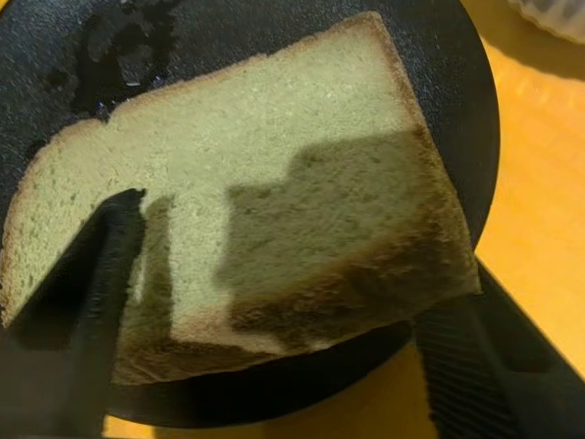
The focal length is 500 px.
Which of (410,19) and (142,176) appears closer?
(142,176)

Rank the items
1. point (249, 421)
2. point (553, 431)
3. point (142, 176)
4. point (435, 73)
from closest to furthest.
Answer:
1. point (553, 431)
2. point (142, 176)
3. point (249, 421)
4. point (435, 73)

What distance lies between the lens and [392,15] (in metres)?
0.186

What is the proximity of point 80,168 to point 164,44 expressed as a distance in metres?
0.076

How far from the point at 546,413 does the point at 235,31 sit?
0.169 m

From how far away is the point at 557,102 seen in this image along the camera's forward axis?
192 millimetres

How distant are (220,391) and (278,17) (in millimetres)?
140

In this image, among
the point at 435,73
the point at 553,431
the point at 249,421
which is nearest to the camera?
the point at 553,431

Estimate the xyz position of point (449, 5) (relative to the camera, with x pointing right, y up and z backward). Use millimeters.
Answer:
(53, 74, -182)

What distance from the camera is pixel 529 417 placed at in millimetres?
75

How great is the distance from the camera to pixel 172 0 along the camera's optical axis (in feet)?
0.656

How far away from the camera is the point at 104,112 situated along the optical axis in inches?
7.48

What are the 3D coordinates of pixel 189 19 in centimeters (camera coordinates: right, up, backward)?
(-4.2, 8.1, -19.9)

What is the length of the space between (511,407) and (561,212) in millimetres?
126

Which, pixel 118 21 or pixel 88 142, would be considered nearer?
pixel 88 142

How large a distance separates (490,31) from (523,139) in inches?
1.71

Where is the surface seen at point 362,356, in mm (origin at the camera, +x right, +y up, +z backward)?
(21, -42, -158)

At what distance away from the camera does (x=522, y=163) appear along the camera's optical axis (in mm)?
187

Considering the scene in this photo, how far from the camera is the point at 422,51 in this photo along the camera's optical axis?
7.11 inches

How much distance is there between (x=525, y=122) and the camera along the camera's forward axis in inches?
7.51

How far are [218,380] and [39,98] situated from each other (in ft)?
0.435

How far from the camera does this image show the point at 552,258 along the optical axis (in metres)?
0.180

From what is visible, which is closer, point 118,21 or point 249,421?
point 249,421
